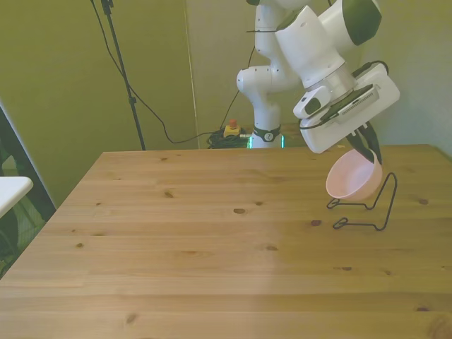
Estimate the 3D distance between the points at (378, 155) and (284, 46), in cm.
29.0
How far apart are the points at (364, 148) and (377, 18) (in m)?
0.245
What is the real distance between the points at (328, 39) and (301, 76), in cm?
7.6
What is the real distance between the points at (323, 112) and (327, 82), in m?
0.057
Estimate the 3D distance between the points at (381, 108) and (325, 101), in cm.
11.9
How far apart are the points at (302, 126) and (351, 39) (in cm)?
19.1
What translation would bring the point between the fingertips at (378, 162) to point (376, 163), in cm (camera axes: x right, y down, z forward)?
-0.9, 0.2, -1.1
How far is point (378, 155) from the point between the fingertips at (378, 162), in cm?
2.3
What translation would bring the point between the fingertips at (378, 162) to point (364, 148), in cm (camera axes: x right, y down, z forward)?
-3.7, -2.8, -1.8
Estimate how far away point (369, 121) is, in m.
0.559
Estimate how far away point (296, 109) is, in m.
0.563
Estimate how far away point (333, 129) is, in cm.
55.6
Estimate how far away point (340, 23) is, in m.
0.532
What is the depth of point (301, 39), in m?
0.496
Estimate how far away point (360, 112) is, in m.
0.548
